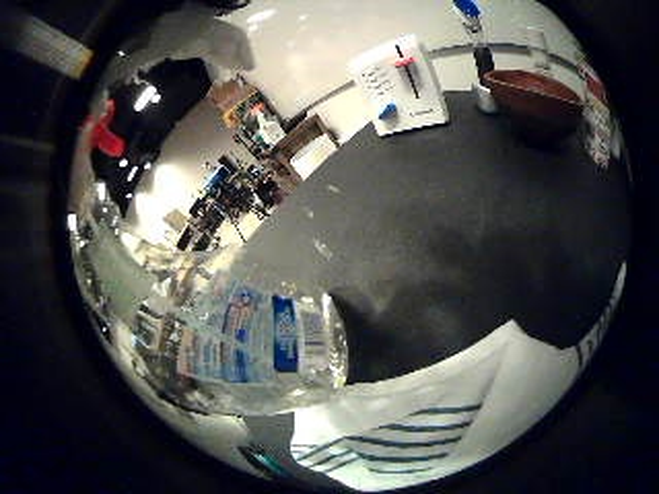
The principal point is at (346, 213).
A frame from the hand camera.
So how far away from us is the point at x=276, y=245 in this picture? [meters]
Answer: 0.268 meters
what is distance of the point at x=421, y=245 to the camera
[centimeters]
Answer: 14.4 centimeters
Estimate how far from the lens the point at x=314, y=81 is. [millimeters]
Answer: 805 millimeters
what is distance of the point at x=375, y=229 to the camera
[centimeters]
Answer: 18.6 centimeters
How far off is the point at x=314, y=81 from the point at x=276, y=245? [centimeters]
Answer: 104.9 centimeters
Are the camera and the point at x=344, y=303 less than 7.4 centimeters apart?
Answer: Nope
